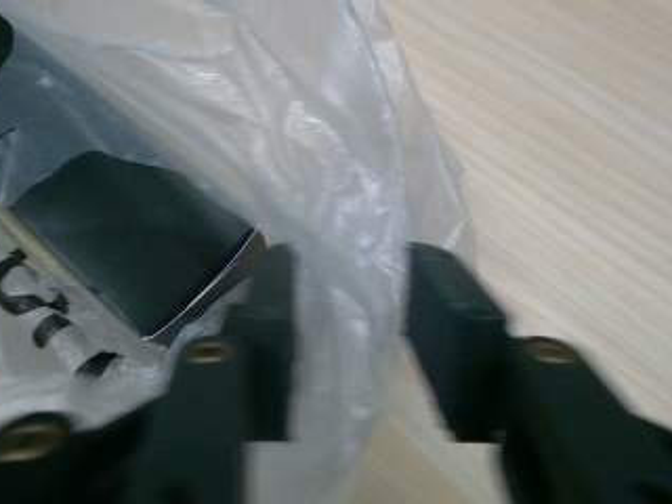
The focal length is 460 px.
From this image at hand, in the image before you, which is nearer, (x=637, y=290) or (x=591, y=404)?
(x=591, y=404)

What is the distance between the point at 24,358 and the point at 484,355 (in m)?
0.172

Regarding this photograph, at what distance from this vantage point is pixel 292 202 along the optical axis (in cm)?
19.7

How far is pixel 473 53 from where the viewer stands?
0.235 metres

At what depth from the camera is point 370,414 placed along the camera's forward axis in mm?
172

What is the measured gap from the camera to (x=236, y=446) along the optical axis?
0.052 m

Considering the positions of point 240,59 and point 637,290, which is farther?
point 240,59

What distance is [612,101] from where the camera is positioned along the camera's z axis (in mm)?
226

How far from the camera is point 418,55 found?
234 millimetres

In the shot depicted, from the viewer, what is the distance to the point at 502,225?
202mm

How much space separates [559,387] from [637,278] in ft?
0.530

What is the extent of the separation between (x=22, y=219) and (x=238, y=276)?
8.7 cm

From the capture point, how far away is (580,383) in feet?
0.215

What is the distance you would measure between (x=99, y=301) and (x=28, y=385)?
0.057 metres

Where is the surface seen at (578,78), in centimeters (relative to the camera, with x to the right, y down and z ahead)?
(12.0, -8.6, 23.1)

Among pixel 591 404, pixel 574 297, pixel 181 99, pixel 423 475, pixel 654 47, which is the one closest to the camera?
pixel 591 404

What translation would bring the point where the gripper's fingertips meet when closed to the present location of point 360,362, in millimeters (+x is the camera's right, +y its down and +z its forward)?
(6, 36, 65)

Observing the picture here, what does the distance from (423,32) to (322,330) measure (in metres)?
0.165

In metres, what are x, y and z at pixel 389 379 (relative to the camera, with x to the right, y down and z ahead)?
(0.020, 0.049, 0.178)

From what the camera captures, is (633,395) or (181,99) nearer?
(633,395)

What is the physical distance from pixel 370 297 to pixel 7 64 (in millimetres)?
173

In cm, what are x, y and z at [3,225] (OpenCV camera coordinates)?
(-12.6, -1.0, 16.5)

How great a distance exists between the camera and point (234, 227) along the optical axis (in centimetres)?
14.5

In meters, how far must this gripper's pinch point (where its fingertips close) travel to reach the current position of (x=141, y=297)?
0.069

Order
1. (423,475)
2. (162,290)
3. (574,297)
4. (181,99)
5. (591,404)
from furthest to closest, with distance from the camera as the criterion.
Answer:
(181,99)
(574,297)
(423,475)
(162,290)
(591,404)

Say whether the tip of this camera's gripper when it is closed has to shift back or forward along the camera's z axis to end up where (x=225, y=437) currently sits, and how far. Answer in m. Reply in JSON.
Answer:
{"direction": "back", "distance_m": 0.060}

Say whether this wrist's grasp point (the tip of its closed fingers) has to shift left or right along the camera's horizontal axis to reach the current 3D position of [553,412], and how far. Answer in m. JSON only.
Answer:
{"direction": "right", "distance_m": 0.025}
